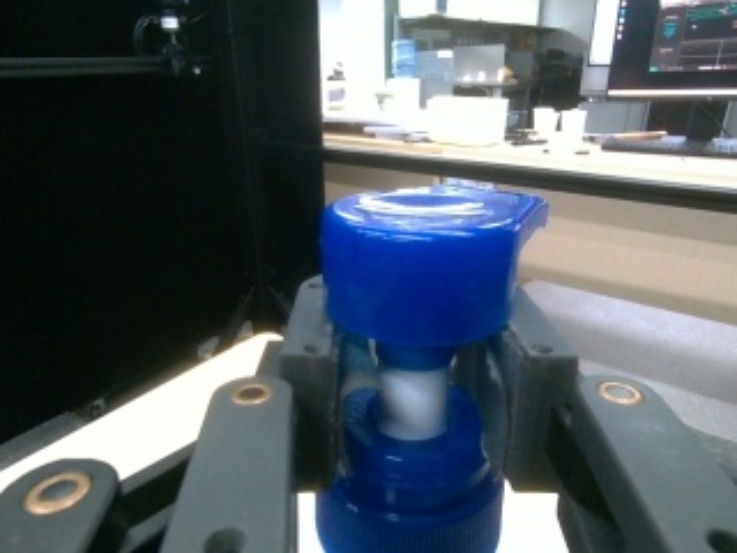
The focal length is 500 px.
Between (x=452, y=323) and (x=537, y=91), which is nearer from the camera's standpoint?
(x=452, y=323)

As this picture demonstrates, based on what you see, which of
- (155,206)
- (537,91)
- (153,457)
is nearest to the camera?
(153,457)

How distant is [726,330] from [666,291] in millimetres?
774

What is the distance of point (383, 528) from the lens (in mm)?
82

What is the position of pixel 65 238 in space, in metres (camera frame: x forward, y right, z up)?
(1.245, -0.766, 0.096)

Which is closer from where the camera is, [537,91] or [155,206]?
[155,206]

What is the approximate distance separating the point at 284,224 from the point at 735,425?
4.908ft

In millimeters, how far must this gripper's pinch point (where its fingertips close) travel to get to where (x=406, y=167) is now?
1203

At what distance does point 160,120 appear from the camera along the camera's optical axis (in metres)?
1.365

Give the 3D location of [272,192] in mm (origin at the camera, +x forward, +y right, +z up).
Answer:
(1591, -305, 268)

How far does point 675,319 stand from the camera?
207.2cm

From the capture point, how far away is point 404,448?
3.30 inches

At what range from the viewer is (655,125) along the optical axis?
1.892m

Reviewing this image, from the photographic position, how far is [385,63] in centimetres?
488.2

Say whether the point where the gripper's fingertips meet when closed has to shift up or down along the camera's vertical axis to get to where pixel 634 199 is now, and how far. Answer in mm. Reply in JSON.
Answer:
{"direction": "up", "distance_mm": 156}

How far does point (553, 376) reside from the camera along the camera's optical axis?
0.076 metres

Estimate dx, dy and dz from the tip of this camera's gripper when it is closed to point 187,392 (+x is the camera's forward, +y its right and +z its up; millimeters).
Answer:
(541, -245, -147)

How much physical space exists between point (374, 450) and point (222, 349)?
1.682 meters

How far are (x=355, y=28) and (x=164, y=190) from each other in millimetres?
3606

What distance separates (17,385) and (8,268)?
309mm

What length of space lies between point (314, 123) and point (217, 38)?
0.355 m

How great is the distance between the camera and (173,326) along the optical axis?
1.558m

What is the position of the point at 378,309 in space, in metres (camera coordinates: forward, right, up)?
(0.077, 0.002, -0.005)

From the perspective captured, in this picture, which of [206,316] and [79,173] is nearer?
[79,173]

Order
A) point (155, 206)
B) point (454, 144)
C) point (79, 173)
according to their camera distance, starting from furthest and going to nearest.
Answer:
point (454, 144) → point (155, 206) → point (79, 173)

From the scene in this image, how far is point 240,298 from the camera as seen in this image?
5.650ft

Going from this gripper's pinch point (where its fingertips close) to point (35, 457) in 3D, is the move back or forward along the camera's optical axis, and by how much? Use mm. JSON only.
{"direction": "forward", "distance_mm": 436}
